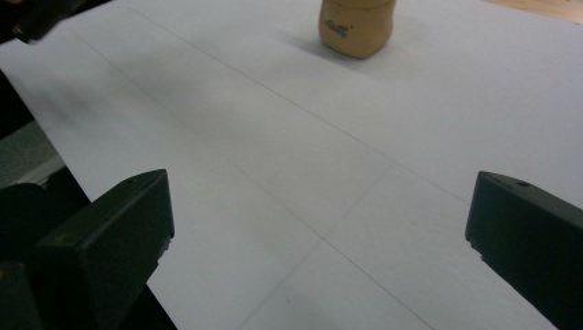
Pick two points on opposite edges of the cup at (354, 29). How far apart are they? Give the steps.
Physical size: about 7.9 cm
Edge pixels: (319, 29), (391, 29)
Apparent size = 391 - 319 = 72 px
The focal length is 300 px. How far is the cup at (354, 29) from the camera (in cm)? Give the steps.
Depth = focal length * physical size / apparent size = 300 * 7.9 / 72 = 32.9 cm
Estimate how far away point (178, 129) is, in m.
0.303
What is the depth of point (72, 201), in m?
0.259
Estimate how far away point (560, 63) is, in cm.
30.5
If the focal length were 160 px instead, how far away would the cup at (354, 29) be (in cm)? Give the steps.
Depth = focal length * physical size / apparent size = 160 * 7.9 / 72 = 17.6 cm
